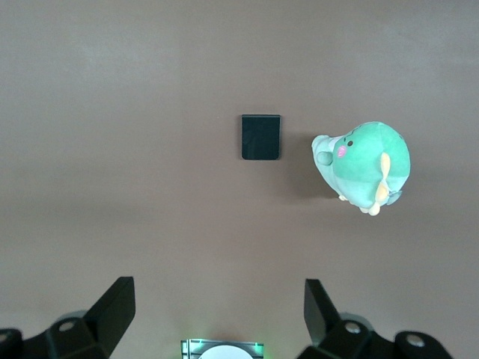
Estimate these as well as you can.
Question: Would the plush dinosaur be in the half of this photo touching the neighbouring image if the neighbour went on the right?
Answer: yes

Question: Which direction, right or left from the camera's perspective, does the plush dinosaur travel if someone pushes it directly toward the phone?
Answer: left

